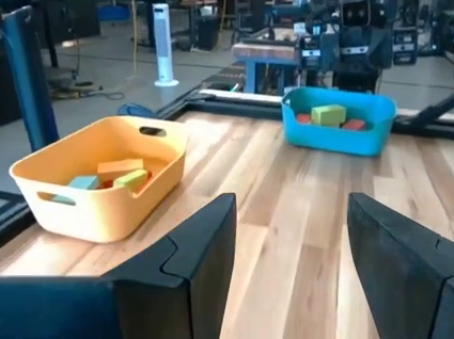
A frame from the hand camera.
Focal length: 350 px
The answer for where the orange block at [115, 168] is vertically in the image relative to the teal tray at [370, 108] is down.
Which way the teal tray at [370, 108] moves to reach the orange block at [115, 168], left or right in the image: left.
